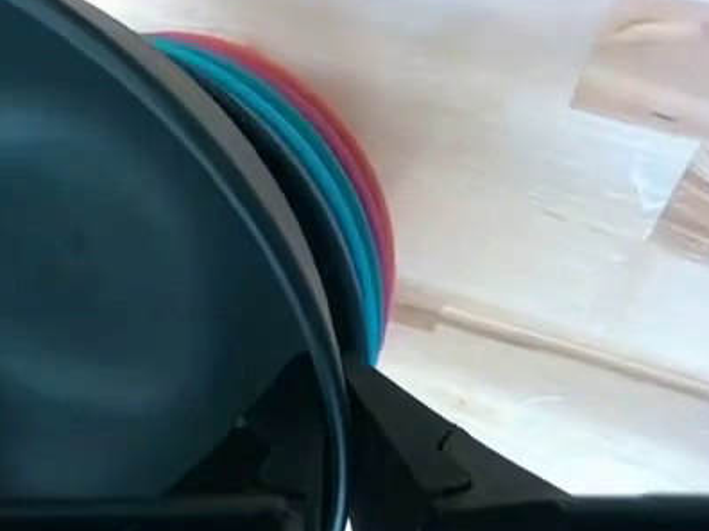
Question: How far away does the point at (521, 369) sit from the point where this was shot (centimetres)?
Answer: Roughly 27.8 cm

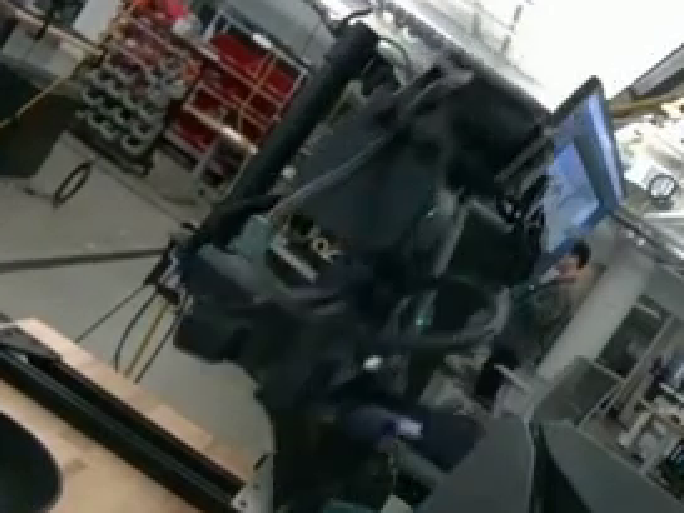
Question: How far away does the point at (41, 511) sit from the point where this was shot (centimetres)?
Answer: Roughly 53.4 cm

